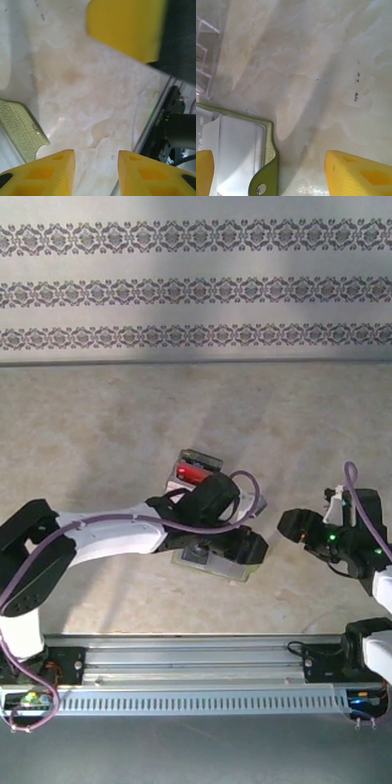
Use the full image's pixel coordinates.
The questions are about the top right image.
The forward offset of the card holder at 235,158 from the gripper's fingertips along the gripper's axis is 8.6 centimeters.
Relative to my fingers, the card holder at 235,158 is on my left.
